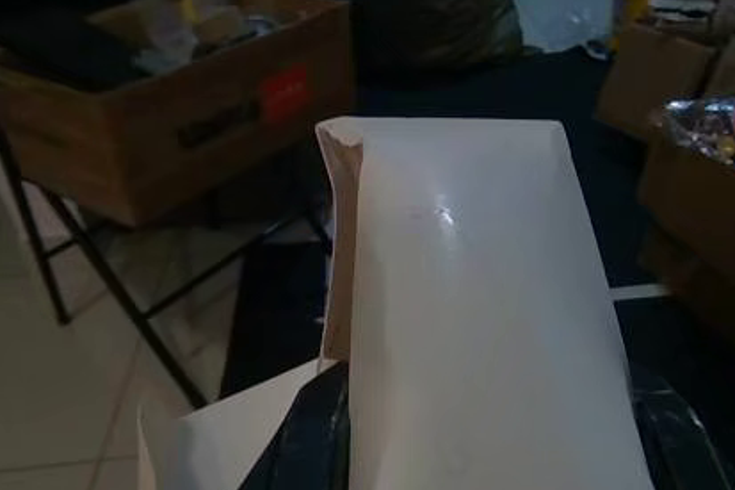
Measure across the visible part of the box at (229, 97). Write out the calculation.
Actual span: about 48.6 cm
Edge pixels: (12, 147), (352, 70)
Span in the image = sqrt((352 - 12)^2 + (147 - 70)^2) = 349 px
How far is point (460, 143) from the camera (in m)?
0.098
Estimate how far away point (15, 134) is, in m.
0.945
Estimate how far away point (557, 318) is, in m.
0.079
